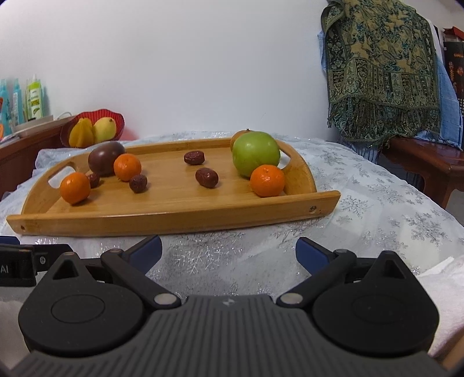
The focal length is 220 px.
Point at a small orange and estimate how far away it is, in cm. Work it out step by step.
Pixel: (267, 180)
Edge pixels: (249, 181), (285, 181)
Size in the image = 285 - 249 = 36 px
Real size ~ 3.8 cm
Depth = focal length * real size / size in the image = 220 * 3.8 / 36 = 23.2 cm
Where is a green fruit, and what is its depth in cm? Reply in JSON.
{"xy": [256, 153], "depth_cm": 24.5}
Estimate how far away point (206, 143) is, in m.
0.405
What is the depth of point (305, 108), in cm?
70.3
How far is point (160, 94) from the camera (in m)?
0.667
